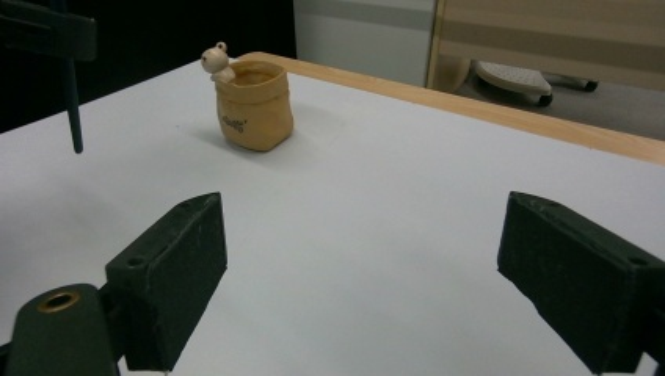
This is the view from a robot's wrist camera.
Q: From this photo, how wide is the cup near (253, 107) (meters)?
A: 0.076 meters.
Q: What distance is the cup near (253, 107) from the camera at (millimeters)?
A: 337 millimeters.
